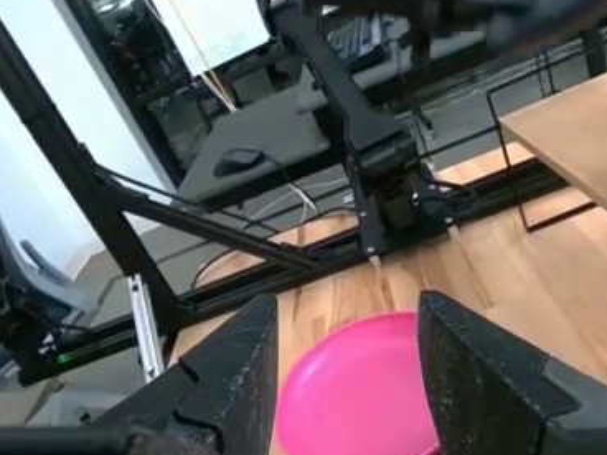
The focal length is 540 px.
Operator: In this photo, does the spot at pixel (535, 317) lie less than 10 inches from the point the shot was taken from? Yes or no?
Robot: no
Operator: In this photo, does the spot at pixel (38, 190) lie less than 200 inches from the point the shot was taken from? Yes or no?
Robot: yes
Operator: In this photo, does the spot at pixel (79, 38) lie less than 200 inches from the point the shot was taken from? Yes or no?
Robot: yes
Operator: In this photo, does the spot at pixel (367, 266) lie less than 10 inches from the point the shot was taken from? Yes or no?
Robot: no
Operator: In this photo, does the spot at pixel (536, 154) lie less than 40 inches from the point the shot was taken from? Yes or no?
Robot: yes
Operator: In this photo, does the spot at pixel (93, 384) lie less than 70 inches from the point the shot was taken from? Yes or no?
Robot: no
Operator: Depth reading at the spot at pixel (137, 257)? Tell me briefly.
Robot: Estimated at 29.2 inches.
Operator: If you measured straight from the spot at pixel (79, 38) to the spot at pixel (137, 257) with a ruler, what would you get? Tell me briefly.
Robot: Close to 122.2 inches.
